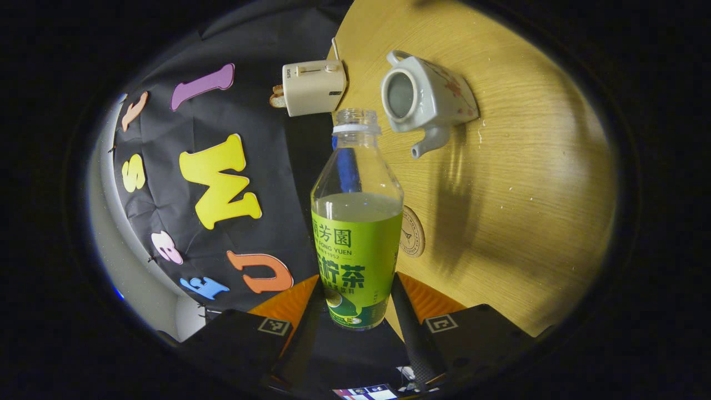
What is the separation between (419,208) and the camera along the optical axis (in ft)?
0.814

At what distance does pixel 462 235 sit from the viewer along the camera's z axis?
0.172 meters

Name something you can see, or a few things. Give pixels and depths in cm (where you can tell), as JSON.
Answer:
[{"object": "lidless teapot", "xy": [425, 100]}, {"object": "coaster", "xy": [412, 239], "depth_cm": 27.5}, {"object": "desk", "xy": [527, 183]}]

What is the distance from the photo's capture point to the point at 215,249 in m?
0.599

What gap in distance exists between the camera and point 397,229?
4.17 inches

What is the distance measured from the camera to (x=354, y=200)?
9.3 cm

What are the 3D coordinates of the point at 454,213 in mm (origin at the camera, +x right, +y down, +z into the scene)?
(112, 12, 179)

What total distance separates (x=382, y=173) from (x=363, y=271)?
0.220 feet

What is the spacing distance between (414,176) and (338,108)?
40.7cm

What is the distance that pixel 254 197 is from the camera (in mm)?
581

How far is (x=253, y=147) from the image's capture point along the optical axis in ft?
1.757

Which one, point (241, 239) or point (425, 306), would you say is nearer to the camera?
point (425, 306)

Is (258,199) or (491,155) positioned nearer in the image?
(491,155)

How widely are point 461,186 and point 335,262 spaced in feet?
0.490

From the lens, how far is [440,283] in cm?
22.3

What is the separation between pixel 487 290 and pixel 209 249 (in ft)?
3.127

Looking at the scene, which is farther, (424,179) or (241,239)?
(241,239)

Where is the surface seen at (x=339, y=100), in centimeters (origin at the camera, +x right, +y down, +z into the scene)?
(-4.4, -31.7, 39.9)
